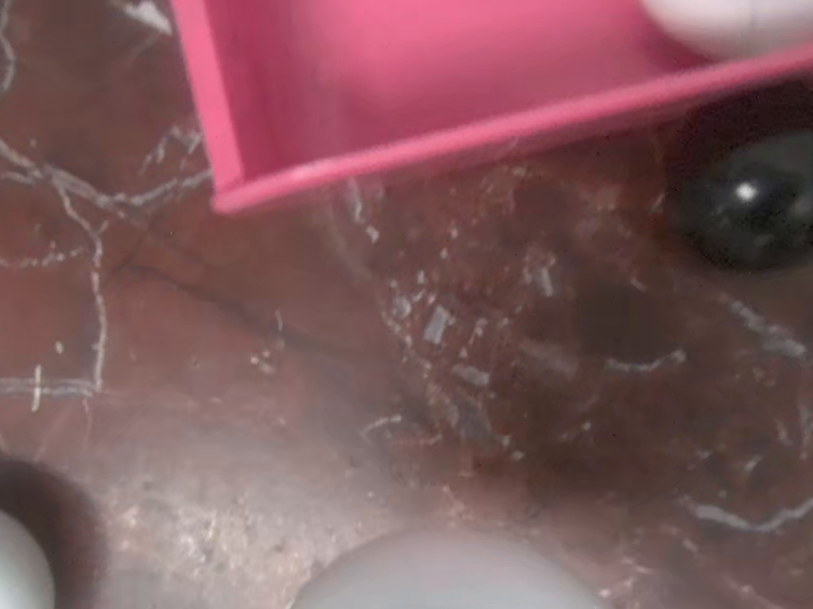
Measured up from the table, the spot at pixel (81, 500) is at 0 millimetres.
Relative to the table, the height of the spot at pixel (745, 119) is 34 millimetres.
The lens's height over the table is 151 millimetres.
